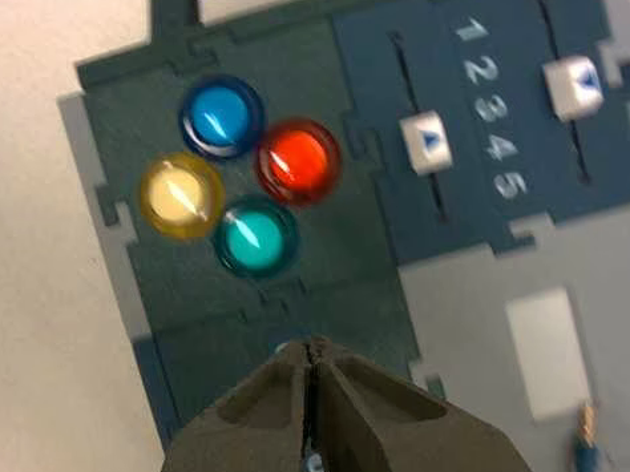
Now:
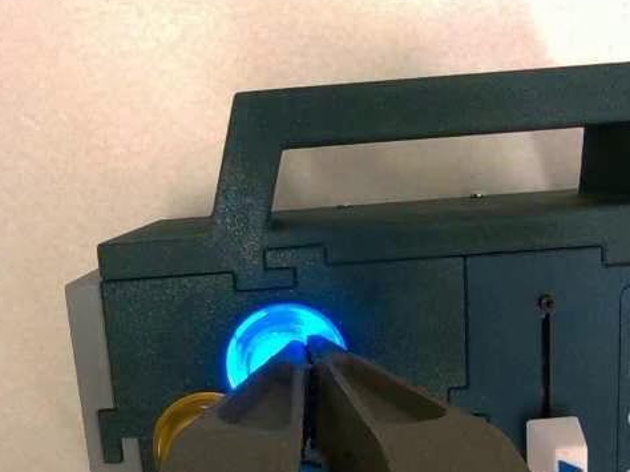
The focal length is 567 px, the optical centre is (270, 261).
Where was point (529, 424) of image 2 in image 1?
[404, 125]
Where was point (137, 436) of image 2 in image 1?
[126, 201]
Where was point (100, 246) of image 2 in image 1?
[76, 66]
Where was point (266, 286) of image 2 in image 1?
[197, 68]
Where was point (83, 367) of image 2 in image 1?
[80, 157]
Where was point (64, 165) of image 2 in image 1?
[52, 80]
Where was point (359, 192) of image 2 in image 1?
hidden
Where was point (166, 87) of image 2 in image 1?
[118, 3]
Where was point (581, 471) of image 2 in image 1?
[440, 138]
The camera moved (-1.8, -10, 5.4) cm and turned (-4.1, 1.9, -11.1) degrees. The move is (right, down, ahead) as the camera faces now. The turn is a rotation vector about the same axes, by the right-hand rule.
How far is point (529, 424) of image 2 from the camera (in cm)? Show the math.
Match in image 1: (404, 125)
Lens distortion: small
With the camera's turn undone = (404, 125) rotated by (4.1, -1.9, 11.1) degrees = (414, 110)
Shift in y = 110 - 424 = -314 px
Pixels from centre = 110 - 261 = -151 px
Depth = (focal length × move down - pixels from centre × move ahead) / shift = (567 × (-10) - (-151) × 5.4) / (-314) = (-5670 - (-815.4)) / (-314) = -4854.6 / (-314) = 15.5 cm
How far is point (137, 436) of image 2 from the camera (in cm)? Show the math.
Match in image 1: (126, 201)
Lens distortion: small
With the camera's turn undone = (126, 201) rotated by (4.1, -1.9, 11.1) degrees = (123, 130)
Shift in y = 130 - 436 = -306 px
Pixels from centre = 130 - 261 = -131 px
Depth = (focal length × move down - pixels from centre × move ahead) / shift = (567 × (-10) - (-131) × 5.4) / (-306) = (-5670 - (-707.4)) / (-306) = -4962.6 / (-306) = 16.2 cm
